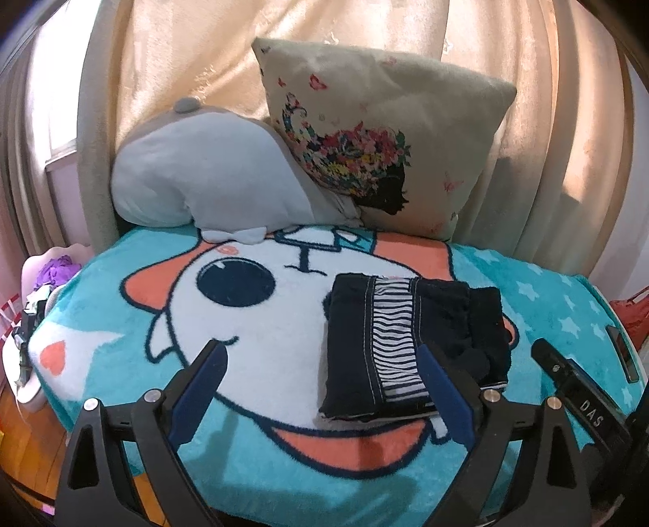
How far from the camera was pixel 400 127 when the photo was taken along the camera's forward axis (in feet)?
0.87

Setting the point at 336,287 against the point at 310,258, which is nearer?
the point at 336,287

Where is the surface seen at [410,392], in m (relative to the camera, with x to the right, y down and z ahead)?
(0.055, 0.074, 0.136)

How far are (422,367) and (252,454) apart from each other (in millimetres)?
134

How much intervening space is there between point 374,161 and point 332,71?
5.40 inches

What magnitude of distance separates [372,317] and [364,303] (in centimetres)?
2.0

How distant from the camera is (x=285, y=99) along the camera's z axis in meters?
0.28

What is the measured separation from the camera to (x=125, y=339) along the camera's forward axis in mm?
192

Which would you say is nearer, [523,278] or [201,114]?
[201,114]

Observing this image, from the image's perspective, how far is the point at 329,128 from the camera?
0.29 meters

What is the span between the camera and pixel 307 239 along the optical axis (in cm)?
37.3

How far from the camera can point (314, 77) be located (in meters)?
0.24

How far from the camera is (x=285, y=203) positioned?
35.6cm

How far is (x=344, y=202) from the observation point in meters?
0.39

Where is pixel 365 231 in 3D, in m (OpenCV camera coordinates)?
(0.071, -0.067, 0.406)

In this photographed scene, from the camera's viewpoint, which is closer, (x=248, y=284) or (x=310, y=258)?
(x=248, y=284)

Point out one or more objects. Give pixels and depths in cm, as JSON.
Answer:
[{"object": "bed", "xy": [121, 309], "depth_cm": 21.9}, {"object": "pants", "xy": [409, 343], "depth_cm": 18.3}]

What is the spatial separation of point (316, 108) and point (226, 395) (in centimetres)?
33.8
